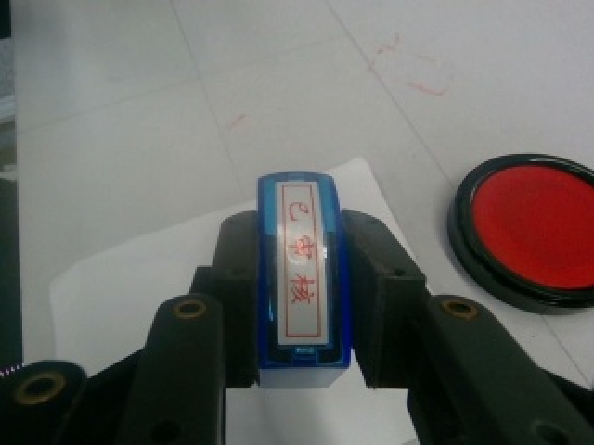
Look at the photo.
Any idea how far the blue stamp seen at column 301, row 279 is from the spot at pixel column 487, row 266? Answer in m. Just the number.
0.10
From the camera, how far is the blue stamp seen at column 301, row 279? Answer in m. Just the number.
0.09
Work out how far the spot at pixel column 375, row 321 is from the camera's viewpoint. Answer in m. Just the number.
0.08
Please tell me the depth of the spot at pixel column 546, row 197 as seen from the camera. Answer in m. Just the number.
0.17
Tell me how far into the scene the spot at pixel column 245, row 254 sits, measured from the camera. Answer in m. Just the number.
0.08
